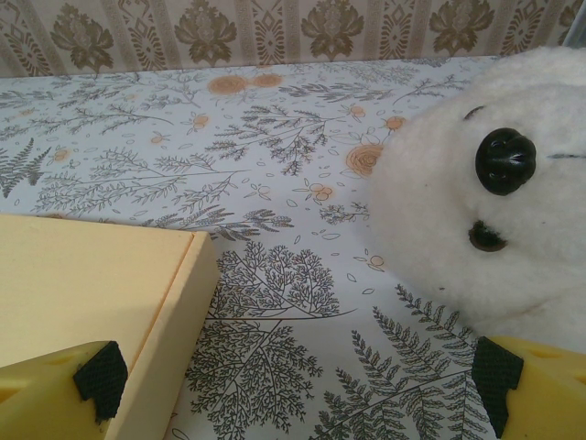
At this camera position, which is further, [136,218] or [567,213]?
[136,218]

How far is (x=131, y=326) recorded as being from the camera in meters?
0.14

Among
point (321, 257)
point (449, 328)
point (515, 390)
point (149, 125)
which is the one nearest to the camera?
point (515, 390)

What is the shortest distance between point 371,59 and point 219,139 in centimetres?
23.2

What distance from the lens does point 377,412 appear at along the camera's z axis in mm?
155

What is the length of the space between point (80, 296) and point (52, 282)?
0.057 feet

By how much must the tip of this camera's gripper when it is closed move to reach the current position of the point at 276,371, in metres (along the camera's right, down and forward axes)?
(-0.011, 0.036, 0.076)

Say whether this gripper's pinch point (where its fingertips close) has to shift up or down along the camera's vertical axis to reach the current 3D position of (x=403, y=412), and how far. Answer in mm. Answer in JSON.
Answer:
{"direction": "down", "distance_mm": 49}

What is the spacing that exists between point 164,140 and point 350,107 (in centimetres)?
16.5

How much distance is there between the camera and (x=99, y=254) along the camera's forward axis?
0.552 feet

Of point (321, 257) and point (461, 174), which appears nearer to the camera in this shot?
point (461, 174)

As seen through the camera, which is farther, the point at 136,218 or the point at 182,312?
the point at 136,218

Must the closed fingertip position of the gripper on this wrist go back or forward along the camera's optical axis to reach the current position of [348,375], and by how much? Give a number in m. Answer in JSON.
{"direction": "forward", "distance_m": 0.073}

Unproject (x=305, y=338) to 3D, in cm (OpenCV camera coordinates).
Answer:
(0.5, 6.0, 18.0)

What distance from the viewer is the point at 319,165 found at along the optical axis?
27.0 cm

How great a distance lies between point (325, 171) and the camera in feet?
0.87

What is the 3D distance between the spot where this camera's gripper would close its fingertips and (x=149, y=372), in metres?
0.07

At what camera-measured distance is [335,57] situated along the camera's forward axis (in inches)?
16.53

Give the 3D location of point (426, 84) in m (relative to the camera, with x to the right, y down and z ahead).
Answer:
(0.127, -0.132, 0.347)

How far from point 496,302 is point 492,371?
7.0cm

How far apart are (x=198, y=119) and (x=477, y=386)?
296 millimetres

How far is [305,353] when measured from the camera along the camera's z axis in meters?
0.17

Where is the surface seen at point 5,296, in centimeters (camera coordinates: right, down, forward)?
(-12.7, 3.4, 15.5)

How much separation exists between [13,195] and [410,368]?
0.29 meters

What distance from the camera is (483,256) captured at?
142mm

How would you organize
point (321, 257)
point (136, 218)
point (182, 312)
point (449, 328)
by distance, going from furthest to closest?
point (136, 218), point (321, 257), point (449, 328), point (182, 312)

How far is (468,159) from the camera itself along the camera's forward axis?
0.13 m
